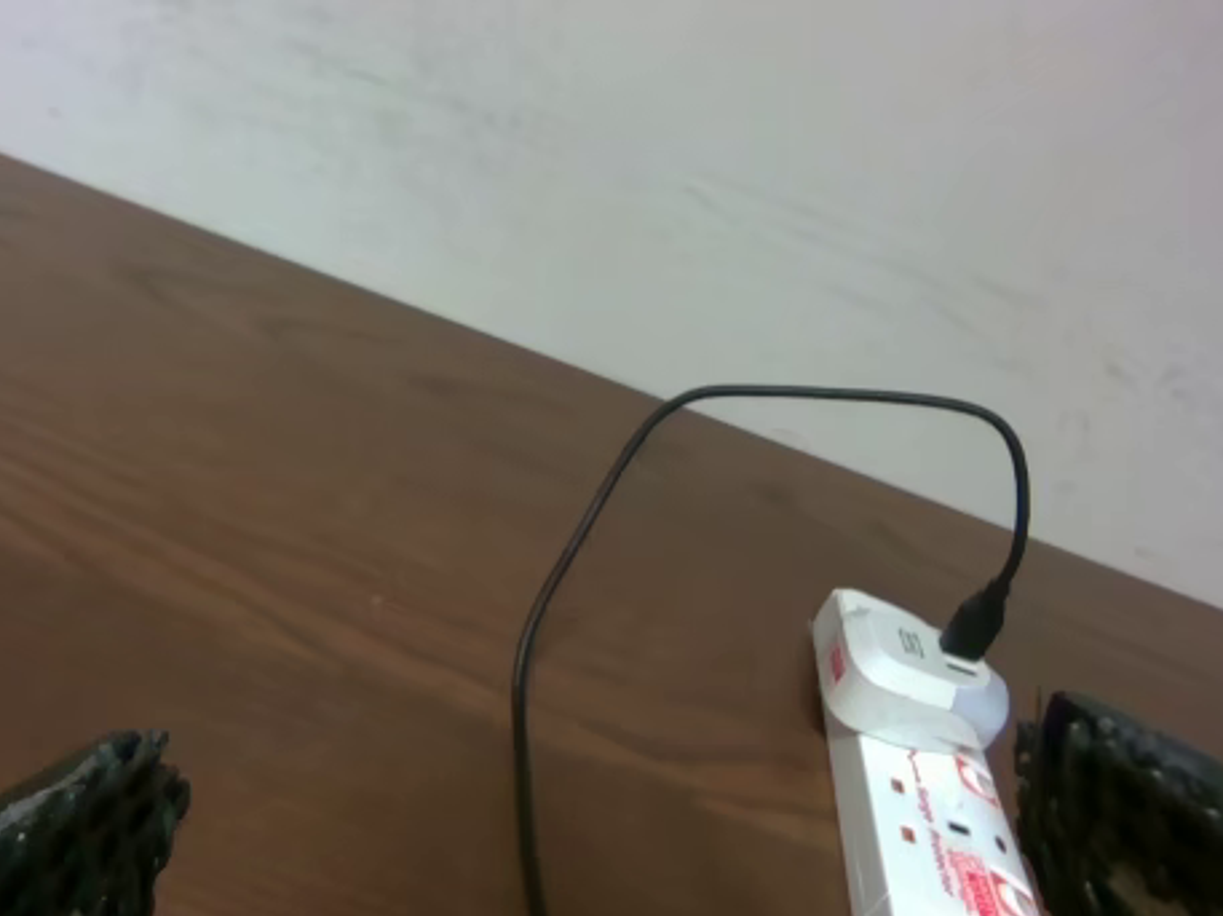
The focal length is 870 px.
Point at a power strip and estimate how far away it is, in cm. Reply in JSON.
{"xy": [943, 898], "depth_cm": 28.1}
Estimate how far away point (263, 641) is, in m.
0.318
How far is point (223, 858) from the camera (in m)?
0.245
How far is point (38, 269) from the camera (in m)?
0.497
